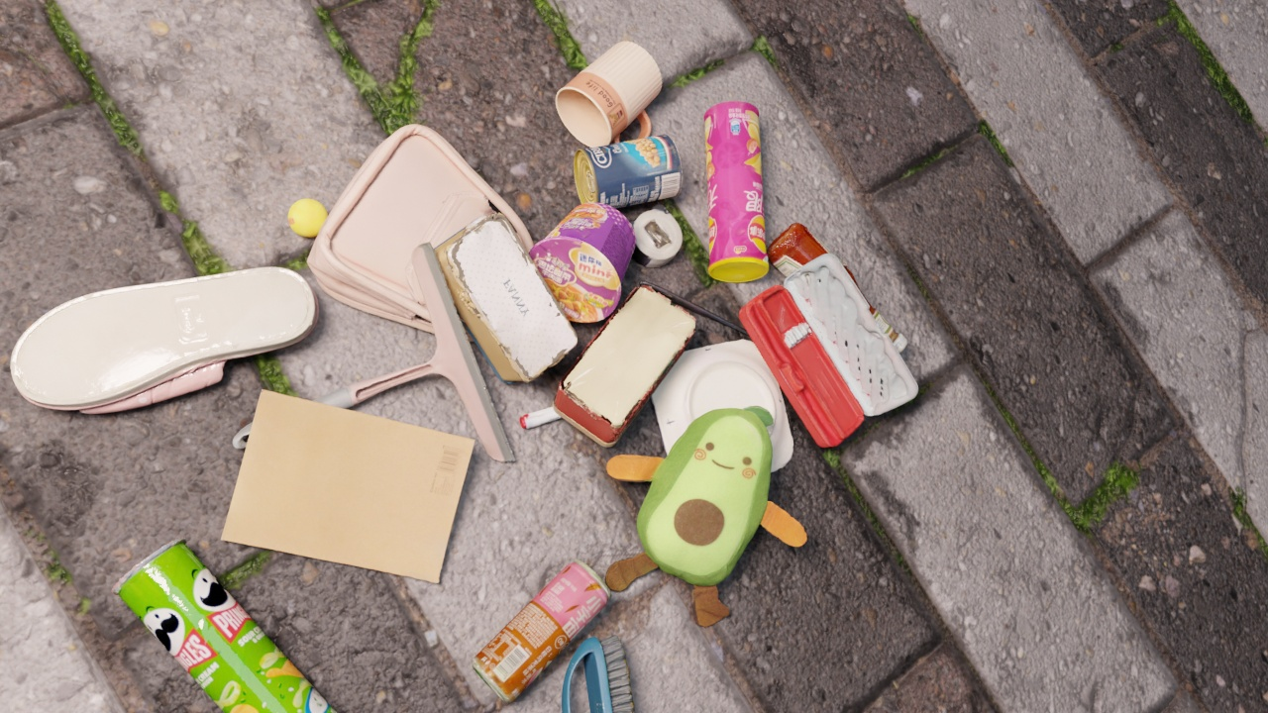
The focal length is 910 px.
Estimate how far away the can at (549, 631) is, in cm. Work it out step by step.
Opposite edges: (487, 684), (597, 574)
Real span across the line of sight ≈ 15.7 cm
Apparent span = √((597 - 487)² + (684 - 574)²) = 156 px
Depth = focal length · real span / apparent span = 910 · 15.7 / 156 = 91.6 cm
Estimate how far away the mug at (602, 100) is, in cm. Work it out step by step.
Opposite edges: (569, 131), (654, 58)
Real span across the line of sight ≈ 13.4 cm
Apparent span = √((654 - 569)² + (131 - 58)²) = 112 px
Depth = focal length · real span / apparent span = 910 · 13.4 / 112 = 108.9 cm
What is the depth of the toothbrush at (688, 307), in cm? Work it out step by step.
Opposite edges: (640, 282), (748, 334)
Real span across the line of sight ≈ 14.2 cm
Apparent span = √((748 - 640)² + (334 - 282)²) = 120 px
Depth = focal length · real span / apparent span = 910 · 14.2 / 120 = 107.7 cm
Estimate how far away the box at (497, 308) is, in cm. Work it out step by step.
Opposite edges: (461, 229), (544, 371)
Real span across the line of sight ≈ 17.2 cm
Apparent span = √((544 - 461)² + (371 - 229)²) = 164 px
Depth = focal length · real span / apparent span = 910 · 17.2 / 164 = 95.4 cm
